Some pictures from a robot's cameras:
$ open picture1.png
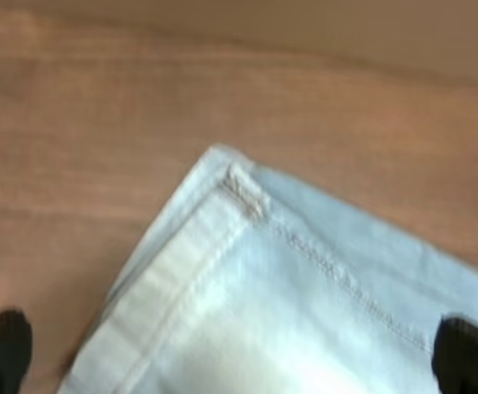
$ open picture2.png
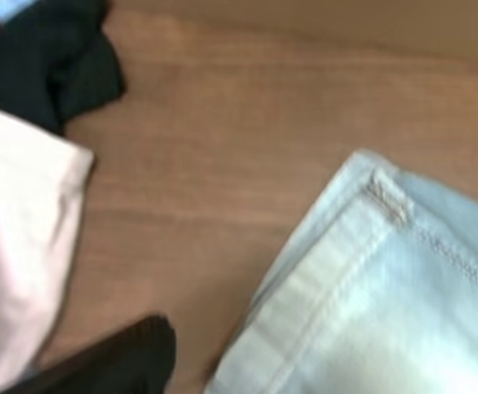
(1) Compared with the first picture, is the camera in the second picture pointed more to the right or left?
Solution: left
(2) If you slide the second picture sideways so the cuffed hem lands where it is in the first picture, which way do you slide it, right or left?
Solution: left
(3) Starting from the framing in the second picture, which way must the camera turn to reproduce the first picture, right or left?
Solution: right
